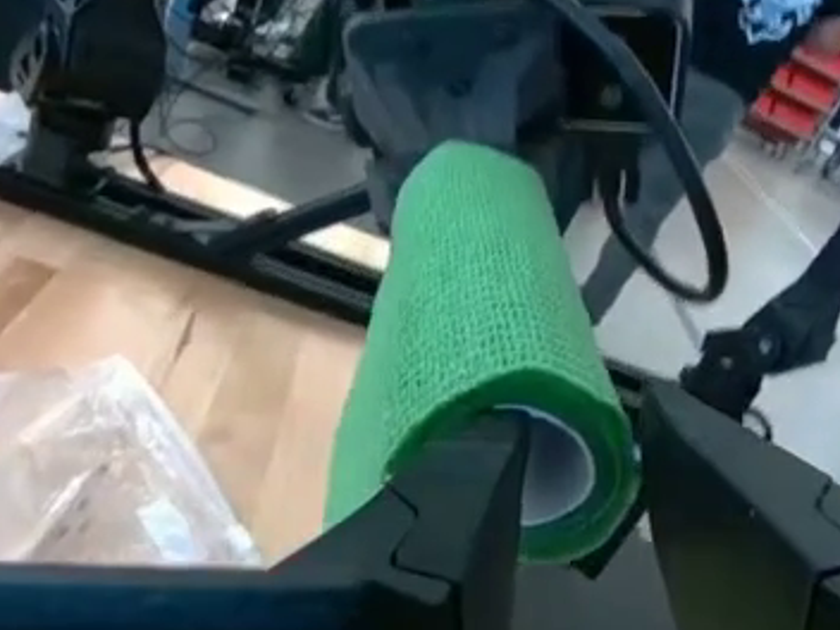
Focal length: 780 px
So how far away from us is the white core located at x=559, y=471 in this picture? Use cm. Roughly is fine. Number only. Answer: 11
